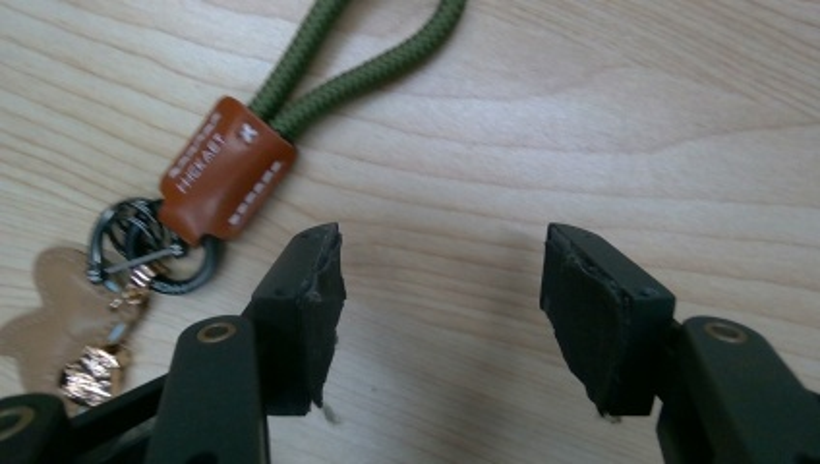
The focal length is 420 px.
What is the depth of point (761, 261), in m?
0.12
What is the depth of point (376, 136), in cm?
11.8
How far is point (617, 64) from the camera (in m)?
0.11
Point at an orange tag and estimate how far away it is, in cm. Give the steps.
Pixel: (229, 169)
Opposite edges: (179, 234), (263, 123)
Apparent span = √((263 − 179)² + (234 − 123)²) = 139 px
Physical span ≈ 3.8 cm
Depth = focal length × physical span / apparent span = 420 × 3.8 / 139 = 11.5 cm
